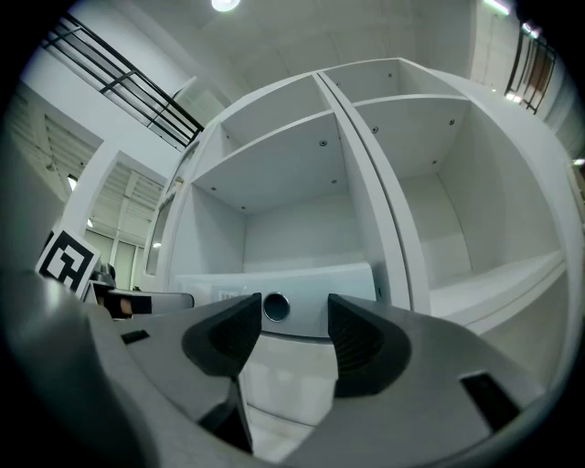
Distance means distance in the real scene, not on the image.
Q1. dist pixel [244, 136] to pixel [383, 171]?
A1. about 60.8 centimetres

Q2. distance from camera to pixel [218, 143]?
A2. about 43.6 centimetres

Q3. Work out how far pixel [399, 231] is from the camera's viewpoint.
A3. about 10.3 centimetres

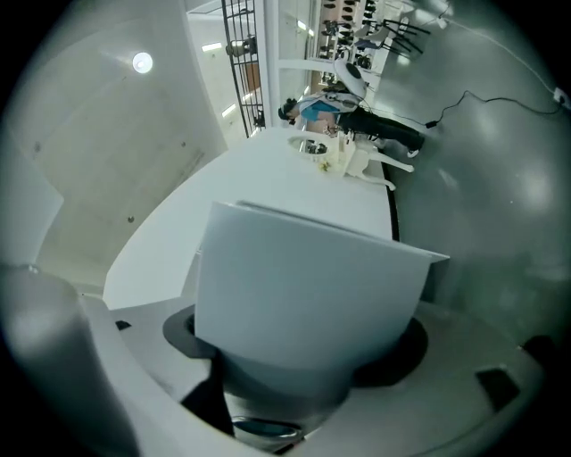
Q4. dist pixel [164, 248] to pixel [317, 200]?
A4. about 178.5 centimetres

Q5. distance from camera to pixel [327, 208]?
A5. about 138.7 centimetres

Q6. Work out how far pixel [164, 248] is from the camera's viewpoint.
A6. about 117.1 centimetres

